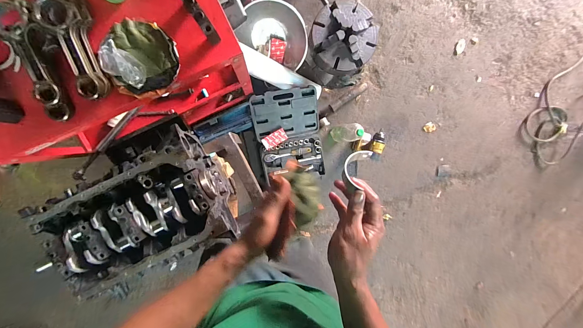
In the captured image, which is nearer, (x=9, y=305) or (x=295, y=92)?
(x=295, y=92)

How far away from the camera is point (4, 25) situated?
52.8cm

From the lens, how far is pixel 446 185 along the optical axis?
1.551 meters

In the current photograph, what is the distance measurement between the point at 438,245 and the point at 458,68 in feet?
3.623

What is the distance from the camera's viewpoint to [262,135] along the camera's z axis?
50.99 inches

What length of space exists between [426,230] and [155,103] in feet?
5.421

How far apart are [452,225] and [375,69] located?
3.624 feet

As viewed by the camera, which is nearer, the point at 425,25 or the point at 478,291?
the point at 425,25

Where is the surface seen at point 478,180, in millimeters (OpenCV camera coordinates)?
(1192, 103, 1580)

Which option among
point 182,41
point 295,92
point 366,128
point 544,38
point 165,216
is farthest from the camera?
point 544,38

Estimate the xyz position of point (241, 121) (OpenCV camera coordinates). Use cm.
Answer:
(-26.1, -22.0, 129.2)

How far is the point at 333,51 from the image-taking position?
111.8 centimetres

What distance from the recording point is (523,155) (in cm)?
162.0

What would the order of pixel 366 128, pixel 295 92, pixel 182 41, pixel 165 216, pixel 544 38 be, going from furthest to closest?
pixel 544 38, pixel 366 128, pixel 295 92, pixel 165 216, pixel 182 41

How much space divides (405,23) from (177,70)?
1.347 metres

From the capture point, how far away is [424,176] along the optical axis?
153.0 centimetres

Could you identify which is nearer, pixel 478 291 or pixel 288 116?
pixel 288 116

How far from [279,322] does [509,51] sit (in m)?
2.010

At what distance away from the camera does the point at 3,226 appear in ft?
4.521

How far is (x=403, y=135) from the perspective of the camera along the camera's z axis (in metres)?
1.488

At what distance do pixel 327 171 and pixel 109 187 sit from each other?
103.5cm

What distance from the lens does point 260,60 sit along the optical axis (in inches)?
49.59

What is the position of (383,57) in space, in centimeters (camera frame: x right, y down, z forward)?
(51.9, -60.1, 140.2)
